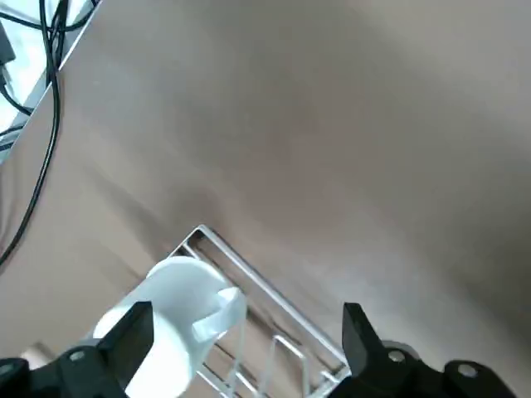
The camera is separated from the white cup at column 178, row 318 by 19 centimeters.
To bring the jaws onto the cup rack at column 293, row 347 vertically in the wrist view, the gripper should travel 13 centimeters down.
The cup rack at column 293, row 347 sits 36 centimeters from the camera.
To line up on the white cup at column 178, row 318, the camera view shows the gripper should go down.
